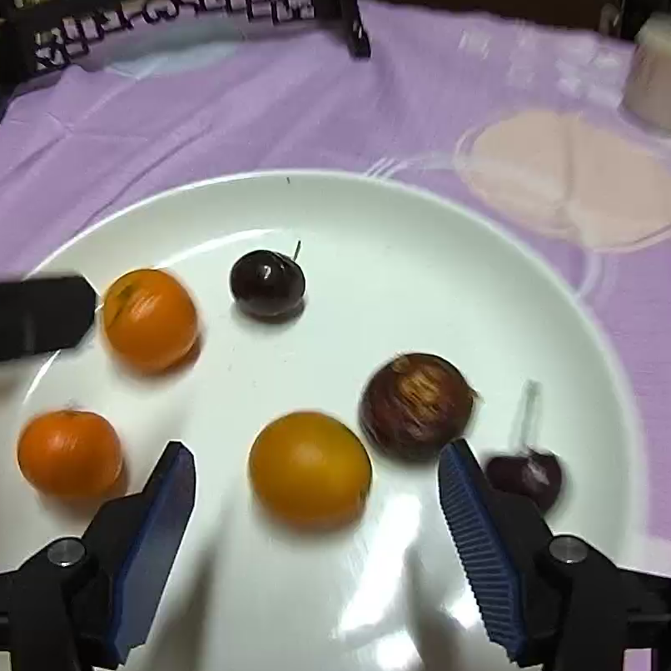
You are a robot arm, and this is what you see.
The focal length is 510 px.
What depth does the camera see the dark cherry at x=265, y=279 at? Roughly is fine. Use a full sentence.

The dark cherry at x=265, y=279 sits 20 centimeters from the camera.

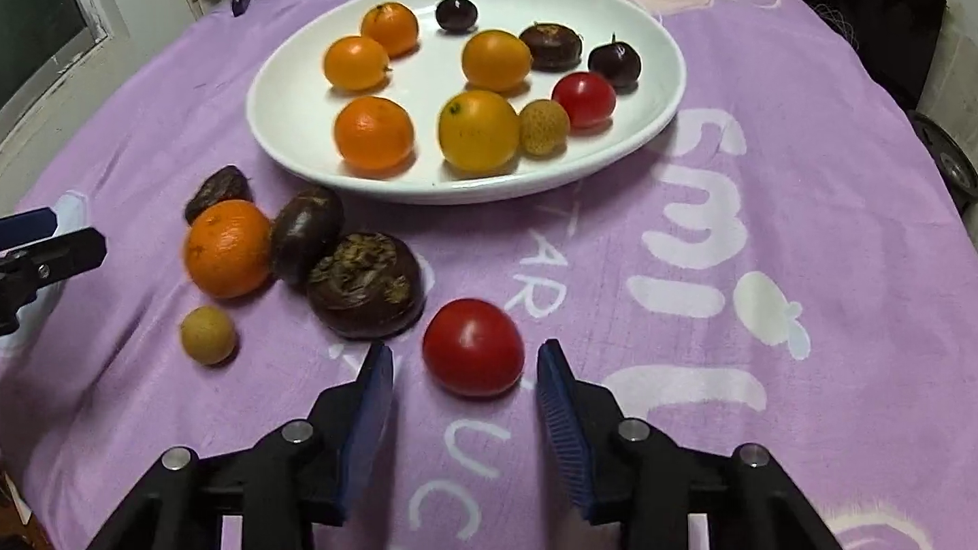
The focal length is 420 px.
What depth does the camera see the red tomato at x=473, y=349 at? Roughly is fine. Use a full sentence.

The red tomato at x=473, y=349 sits 12 centimeters from the camera.

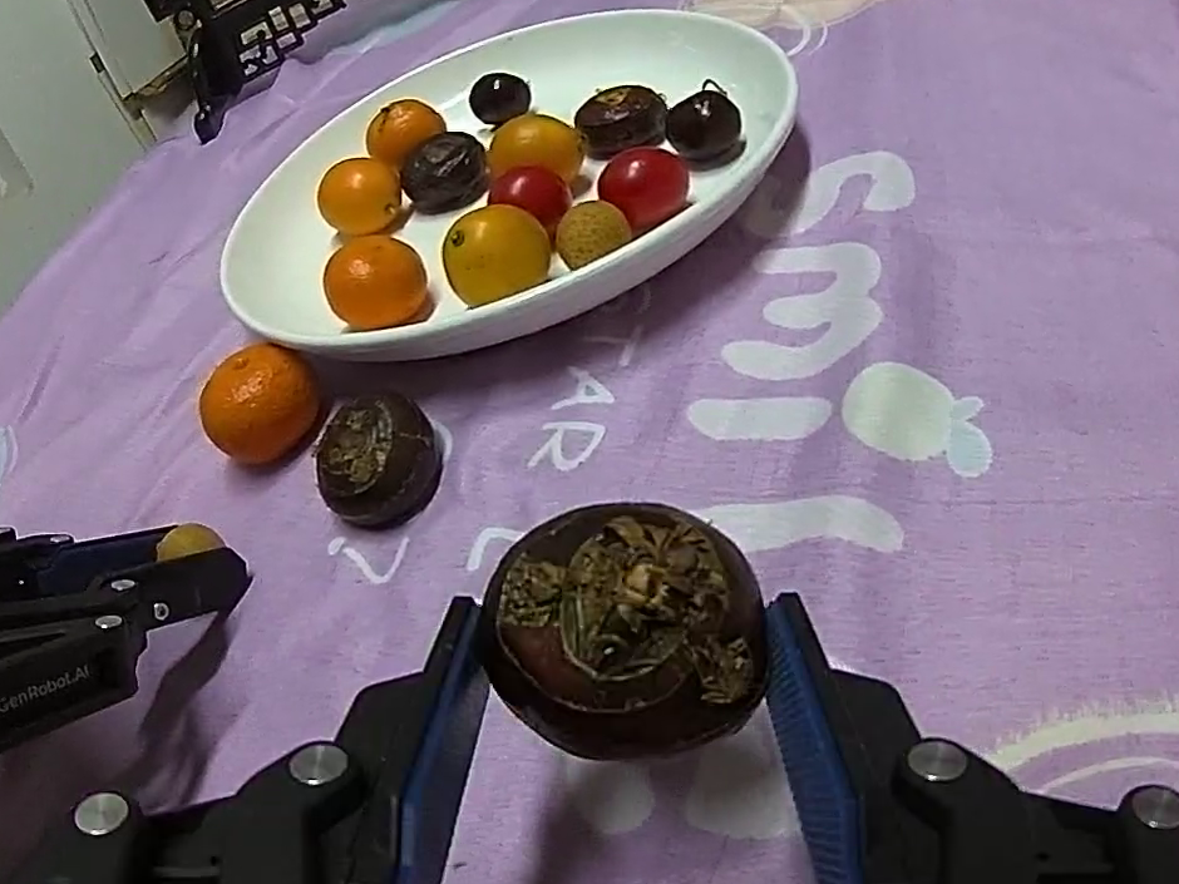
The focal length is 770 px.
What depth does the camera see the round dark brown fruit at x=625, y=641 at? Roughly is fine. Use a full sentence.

The round dark brown fruit at x=625, y=641 sits 10 centimeters from the camera.

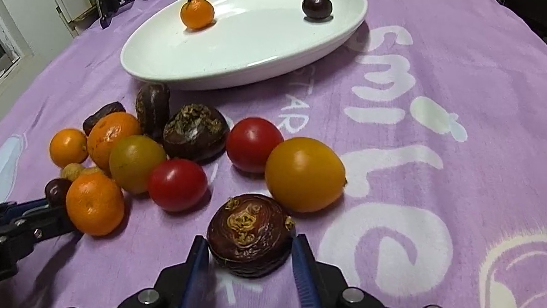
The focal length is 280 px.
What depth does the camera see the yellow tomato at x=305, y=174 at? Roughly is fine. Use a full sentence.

The yellow tomato at x=305, y=174 sits 12 centimeters from the camera.

